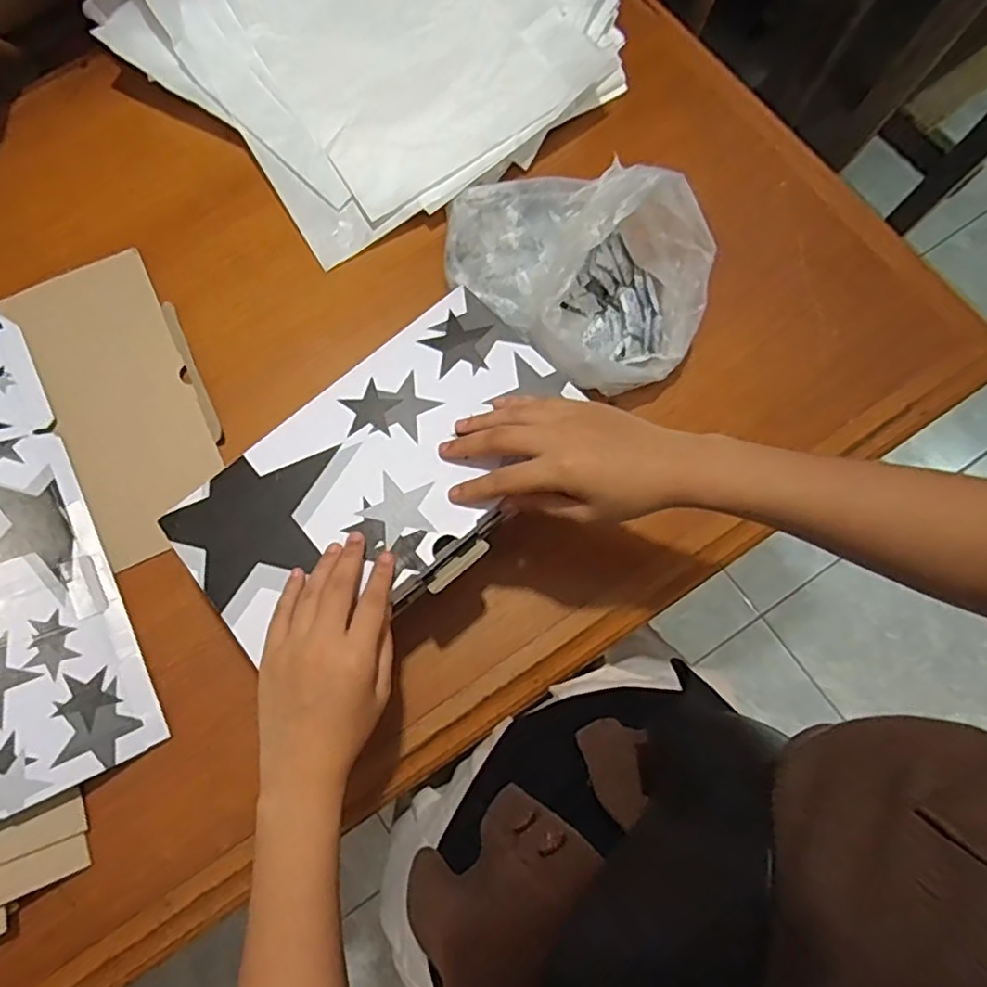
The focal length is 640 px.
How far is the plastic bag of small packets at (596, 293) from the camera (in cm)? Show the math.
Edge pixels: (445, 263), (714, 263)
True size ≈ 22.1 cm
Apparent size = 714 - 445 = 269 px
Distance = focal length × true size / apparent size = 640 × 22.1 / 269 = 52.6 cm
